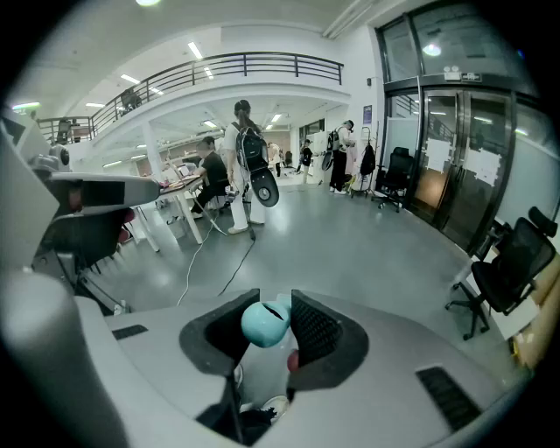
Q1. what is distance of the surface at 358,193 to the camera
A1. around 3.01 m

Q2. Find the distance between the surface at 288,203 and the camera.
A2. around 2.55 m

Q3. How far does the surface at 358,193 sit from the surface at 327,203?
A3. around 1.19 m

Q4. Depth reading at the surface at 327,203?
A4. around 2.51 m

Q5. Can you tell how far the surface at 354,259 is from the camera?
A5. around 1.26 m

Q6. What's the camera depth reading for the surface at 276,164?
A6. around 4.97 m

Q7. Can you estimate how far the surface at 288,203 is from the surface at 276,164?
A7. around 3.11 m

